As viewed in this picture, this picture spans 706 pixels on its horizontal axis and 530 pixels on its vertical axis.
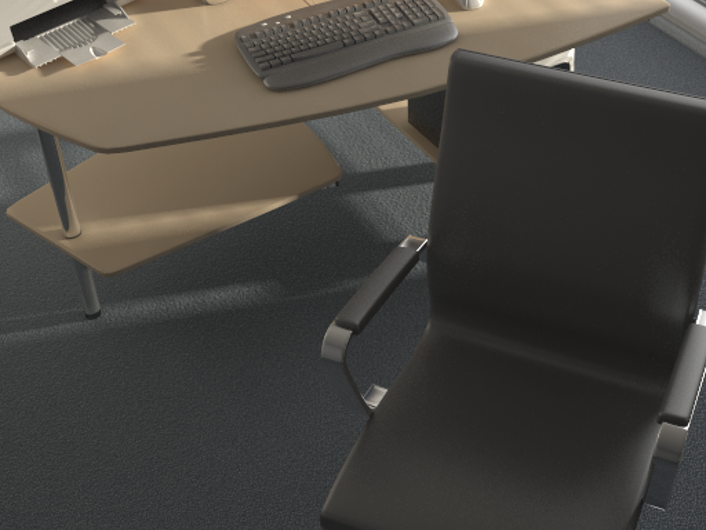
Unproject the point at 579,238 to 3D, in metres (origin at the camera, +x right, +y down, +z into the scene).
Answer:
(0.39, -0.05, 2.10)

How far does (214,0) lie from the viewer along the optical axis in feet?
9.30

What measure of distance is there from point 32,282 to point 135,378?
47 cm

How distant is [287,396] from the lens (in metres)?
2.92

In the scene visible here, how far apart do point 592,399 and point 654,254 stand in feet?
1.06

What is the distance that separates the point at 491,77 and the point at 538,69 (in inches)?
3.1

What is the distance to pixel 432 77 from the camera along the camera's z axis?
2587mm

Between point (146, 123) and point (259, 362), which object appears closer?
point (146, 123)

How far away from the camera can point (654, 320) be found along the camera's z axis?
2.12m

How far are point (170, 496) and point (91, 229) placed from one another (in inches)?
26.7

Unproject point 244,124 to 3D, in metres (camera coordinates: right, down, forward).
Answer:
(-0.22, -0.29, 2.49)

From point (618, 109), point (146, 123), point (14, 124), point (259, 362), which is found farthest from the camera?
point (14, 124)

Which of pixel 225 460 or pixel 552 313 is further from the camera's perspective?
pixel 225 460

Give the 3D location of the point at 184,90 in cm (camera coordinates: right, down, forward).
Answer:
(-36, -37, 259)

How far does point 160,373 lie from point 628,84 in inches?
57.6

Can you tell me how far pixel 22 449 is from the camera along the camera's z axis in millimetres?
2845

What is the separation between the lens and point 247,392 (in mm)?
2939

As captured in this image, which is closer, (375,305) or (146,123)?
(375,305)

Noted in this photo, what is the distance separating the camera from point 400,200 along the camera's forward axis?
342 centimetres

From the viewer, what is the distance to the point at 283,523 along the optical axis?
2.67 m

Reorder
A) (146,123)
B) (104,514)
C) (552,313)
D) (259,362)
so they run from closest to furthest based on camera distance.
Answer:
1. (552,313)
2. (146,123)
3. (104,514)
4. (259,362)

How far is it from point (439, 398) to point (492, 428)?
0.12 meters

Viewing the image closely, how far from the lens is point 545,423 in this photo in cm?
217
